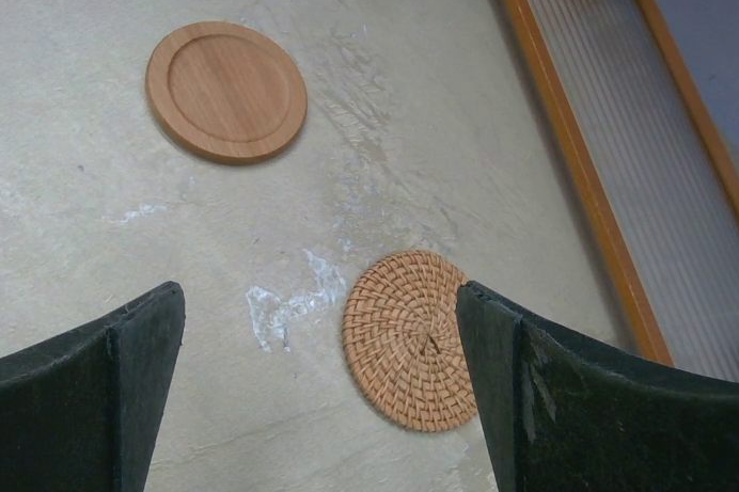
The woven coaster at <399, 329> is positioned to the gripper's right.
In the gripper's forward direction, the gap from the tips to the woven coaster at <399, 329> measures 4.0cm.
